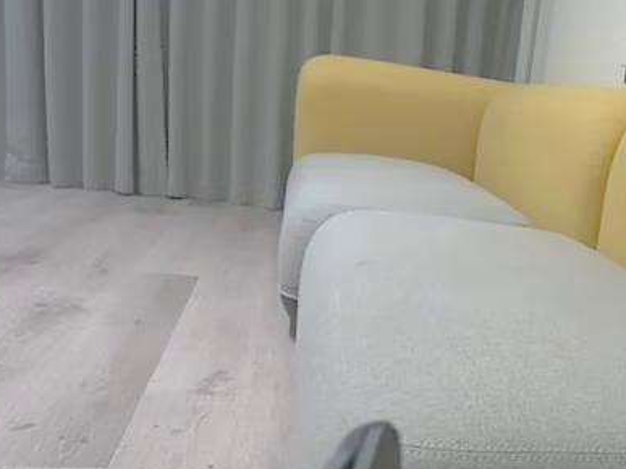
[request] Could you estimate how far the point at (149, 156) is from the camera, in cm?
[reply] Around 365.9 cm.
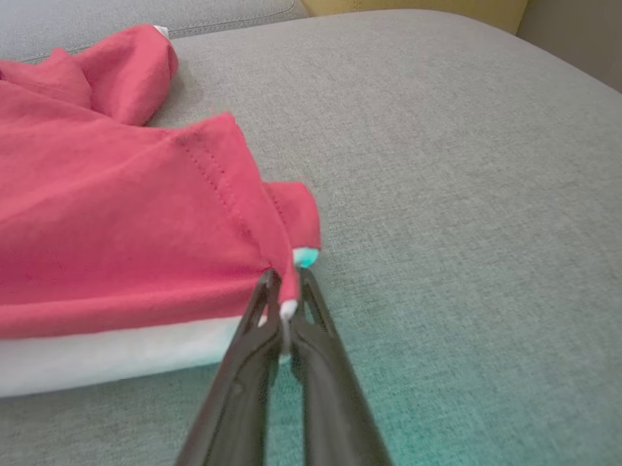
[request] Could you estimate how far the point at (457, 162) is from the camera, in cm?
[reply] Around 19.6 cm.
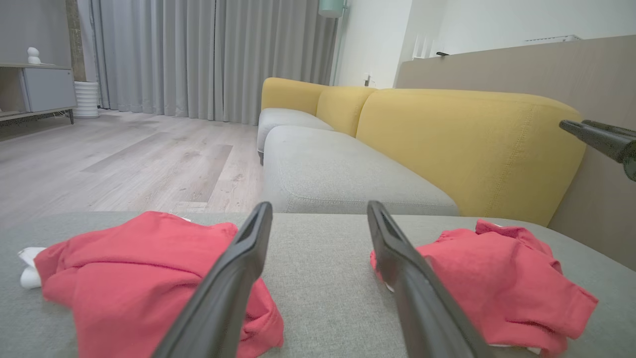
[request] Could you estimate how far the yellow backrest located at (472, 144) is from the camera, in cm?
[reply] Around 75.8 cm.
